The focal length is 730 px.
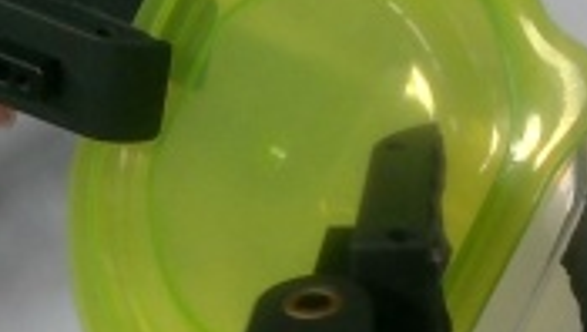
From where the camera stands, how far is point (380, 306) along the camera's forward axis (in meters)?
0.076

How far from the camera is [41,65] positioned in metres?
0.132

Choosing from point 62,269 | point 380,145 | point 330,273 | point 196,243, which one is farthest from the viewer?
point 62,269

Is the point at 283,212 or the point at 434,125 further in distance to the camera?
the point at 283,212

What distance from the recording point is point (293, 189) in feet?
0.455

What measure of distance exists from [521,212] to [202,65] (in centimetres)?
8.4

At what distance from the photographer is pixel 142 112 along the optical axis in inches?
5.46

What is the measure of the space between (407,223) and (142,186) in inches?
3.57

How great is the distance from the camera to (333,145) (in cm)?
13.5

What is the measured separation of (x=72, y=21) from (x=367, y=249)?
7.7cm

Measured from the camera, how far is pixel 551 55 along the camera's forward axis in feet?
0.317

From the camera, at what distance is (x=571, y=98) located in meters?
0.092

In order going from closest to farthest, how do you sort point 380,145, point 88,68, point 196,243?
point 380,145 → point 88,68 → point 196,243

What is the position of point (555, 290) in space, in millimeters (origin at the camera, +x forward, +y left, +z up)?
(157, -59, -28)

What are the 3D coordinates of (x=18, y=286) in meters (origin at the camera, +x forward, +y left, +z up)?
(0.247, 0.083, -0.037)

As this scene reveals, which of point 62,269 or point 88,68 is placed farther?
point 62,269

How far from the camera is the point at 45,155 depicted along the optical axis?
28.0cm

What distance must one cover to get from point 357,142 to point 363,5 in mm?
26

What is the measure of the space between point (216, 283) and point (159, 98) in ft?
0.120

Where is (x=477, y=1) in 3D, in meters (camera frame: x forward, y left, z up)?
(0.115, -0.030, 0.027)

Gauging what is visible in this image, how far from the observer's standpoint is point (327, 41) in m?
0.140

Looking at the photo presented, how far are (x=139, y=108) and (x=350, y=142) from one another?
0.125 feet

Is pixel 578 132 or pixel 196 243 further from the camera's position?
pixel 196 243
